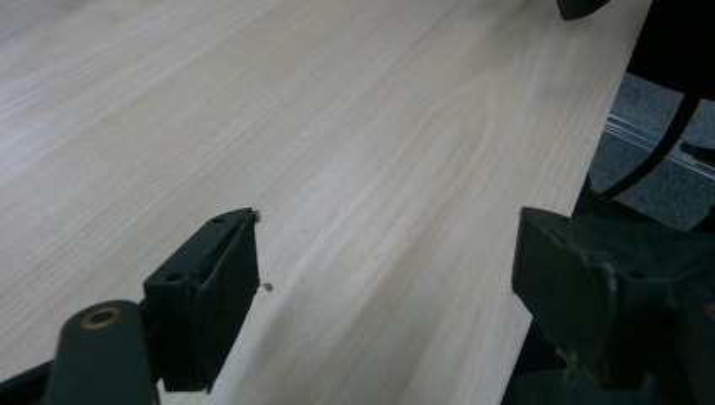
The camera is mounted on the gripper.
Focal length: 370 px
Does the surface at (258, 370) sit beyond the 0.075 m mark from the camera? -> yes
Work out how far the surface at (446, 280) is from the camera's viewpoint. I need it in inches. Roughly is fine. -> 5 in
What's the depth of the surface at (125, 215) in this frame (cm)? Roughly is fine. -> 14 cm
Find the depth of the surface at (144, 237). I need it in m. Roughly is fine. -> 0.13 m
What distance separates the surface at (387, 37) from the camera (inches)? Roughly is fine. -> 8 in
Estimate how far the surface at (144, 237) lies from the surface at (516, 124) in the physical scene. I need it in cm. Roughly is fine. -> 17 cm
